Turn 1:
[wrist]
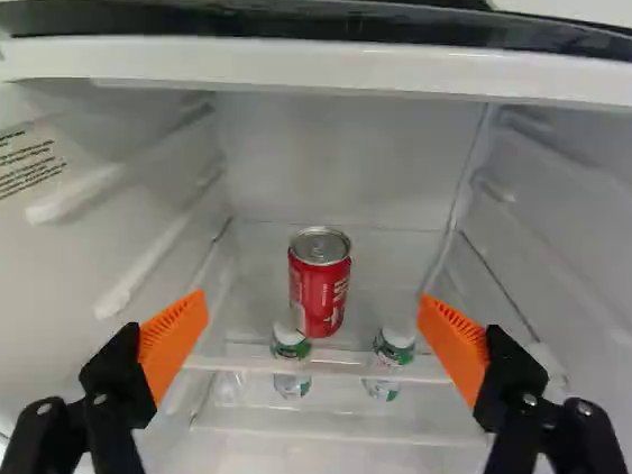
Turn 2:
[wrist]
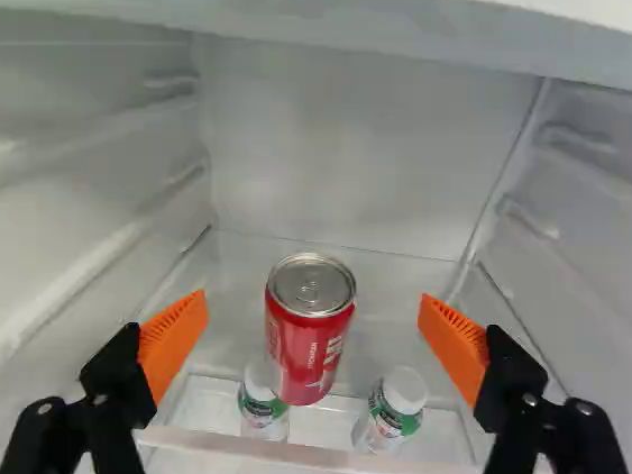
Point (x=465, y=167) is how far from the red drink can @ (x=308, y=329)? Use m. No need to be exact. 0.28m
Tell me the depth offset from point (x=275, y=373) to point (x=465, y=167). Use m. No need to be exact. 0.14m
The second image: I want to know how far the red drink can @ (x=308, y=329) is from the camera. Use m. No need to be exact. 0.15m
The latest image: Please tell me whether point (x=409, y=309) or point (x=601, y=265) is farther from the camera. Point (x=409, y=309)
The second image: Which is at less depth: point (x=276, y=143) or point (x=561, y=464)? Point (x=561, y=464)
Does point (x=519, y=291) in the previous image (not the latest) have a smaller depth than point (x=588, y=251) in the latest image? No
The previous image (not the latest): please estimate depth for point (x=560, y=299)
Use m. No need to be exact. 0.25m
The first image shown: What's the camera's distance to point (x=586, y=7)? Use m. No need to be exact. 0.09m
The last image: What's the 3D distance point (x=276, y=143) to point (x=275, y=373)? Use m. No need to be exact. 0.25m
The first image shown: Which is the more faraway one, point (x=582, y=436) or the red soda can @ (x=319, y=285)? The red soda can @ (x=319, y=285)
